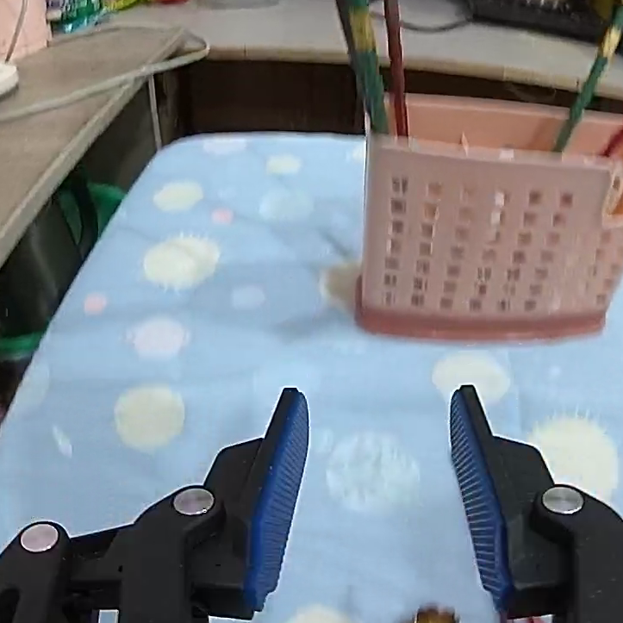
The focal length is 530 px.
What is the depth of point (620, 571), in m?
0.060
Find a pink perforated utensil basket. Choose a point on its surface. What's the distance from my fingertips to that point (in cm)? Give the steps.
Where the fingertips would meet: at (376, 399), depth ≈ 13.1 cm
Pink perforated utensil basket: at (493, 237), depth ≈ 30.8 cm
Forward = object depth − fingertip depth = 30.8 − 13.1 = 17.7 cm
Right of the fingertips ≈ 6.9 cm
Down from the fingertips ≈ -4.9 cm
Distance = √(forward² + right² + down²) = √(17.7² + 6.9² + (-4.9)²) = 19.6 cm
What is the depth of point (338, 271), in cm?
40.5
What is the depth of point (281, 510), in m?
0.089
